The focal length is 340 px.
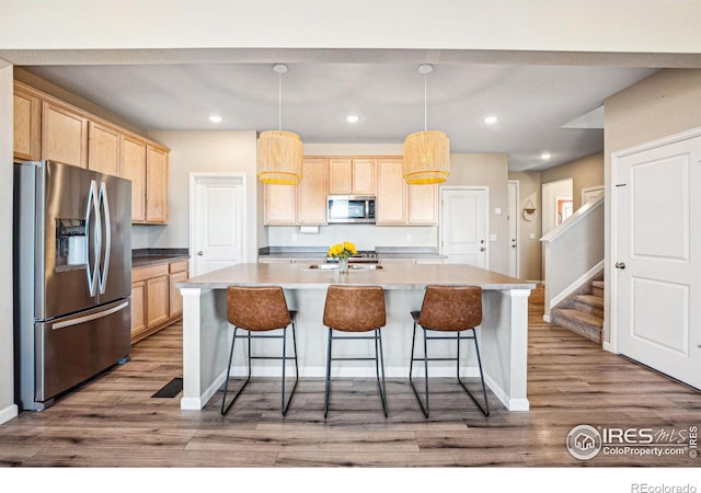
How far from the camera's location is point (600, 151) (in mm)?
5633

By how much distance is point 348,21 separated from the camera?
6.61 feet

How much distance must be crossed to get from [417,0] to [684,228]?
8.85 ft

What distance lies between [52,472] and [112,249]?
72.0 inches

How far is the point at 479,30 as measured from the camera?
201 centimetres

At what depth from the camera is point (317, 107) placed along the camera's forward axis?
12.3 ft

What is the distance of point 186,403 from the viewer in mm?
2303

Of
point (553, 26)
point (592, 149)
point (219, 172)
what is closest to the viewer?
point (553, 26)

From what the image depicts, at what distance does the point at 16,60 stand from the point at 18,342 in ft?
5.91

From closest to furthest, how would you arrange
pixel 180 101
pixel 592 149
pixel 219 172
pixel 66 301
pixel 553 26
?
pixel 553 26 → pixel 66 301 → pixel 180 101 → pixel 219 172 → pixel 592 149

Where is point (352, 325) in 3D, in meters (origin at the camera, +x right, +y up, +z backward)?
(0.01, -0.51, -2.19)

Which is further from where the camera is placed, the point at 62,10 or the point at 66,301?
the point at 66,301

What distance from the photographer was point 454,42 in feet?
6.59

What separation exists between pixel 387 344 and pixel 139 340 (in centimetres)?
269

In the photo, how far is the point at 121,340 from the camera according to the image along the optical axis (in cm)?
303

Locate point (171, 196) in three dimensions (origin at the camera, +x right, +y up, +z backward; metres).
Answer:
(-2.44, 0.68, -4.67)

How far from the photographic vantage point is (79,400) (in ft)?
7.97

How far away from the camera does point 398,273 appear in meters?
2.78

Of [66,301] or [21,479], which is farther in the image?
[66,301]

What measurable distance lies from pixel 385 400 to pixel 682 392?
7.47 feet

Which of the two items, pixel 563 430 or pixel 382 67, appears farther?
pixel 382 67

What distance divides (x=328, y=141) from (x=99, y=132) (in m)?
2.82

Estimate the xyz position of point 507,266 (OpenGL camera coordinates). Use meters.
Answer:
(2.68, -0.35, -5.85)
